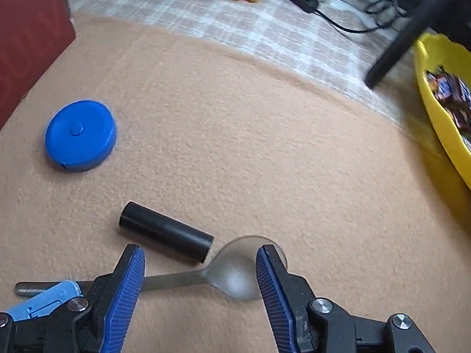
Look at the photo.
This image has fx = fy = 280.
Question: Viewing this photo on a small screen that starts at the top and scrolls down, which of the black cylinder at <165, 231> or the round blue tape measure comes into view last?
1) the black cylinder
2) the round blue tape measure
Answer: 1

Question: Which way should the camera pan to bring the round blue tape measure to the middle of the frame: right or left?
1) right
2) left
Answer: 2

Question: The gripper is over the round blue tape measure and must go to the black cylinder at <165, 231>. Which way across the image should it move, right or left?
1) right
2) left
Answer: 1

